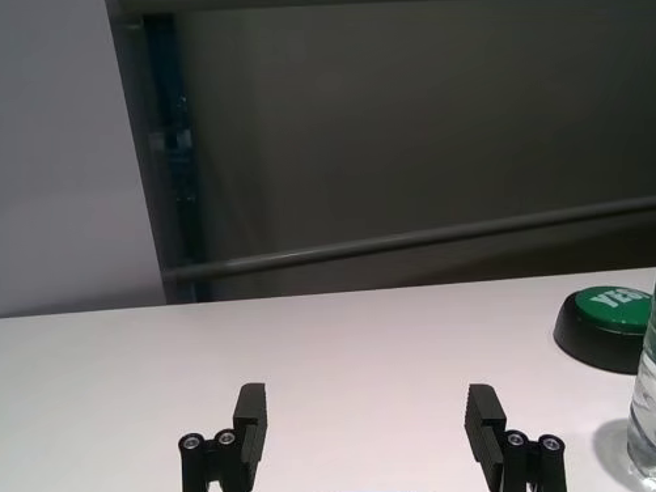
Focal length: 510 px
[request] Identify the one closer to the camera: the point at (x=153, y=360) or the point at (x=592, y=42).
[reply] the point at (x=153, y=360)
[request] How far from the camera would you say the point at (x=579, y=101) is (inches)?
[reply] approx. 36.3 inches
[request] Of the two, the point at (x=326, y=289) and the point at (x=401, y=385), which is closest to the camera?
[reply] the point at (x=401, y=385)
[request] Camera-to-point at (x=439, y=66) range (inches)?
[reply] approx. 33.8 inches
